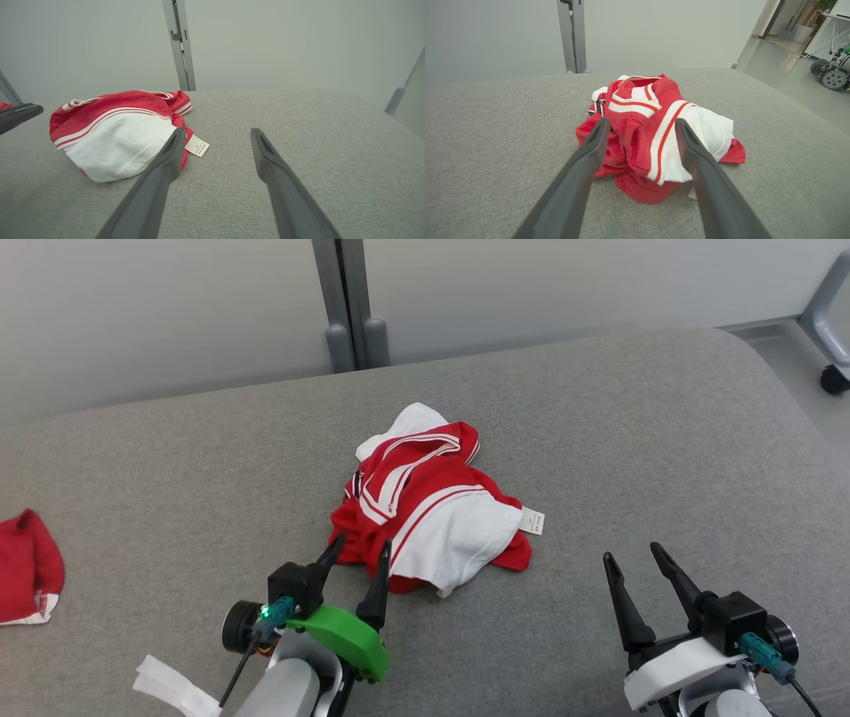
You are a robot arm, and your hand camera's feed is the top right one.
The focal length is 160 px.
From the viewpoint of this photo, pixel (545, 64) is 57.0 centimeters away.
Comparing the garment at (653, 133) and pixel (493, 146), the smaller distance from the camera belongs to the garment at (653, 133).
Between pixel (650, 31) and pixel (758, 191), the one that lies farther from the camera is pixel (650, 31).
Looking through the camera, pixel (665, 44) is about 73.2 centimeters away.
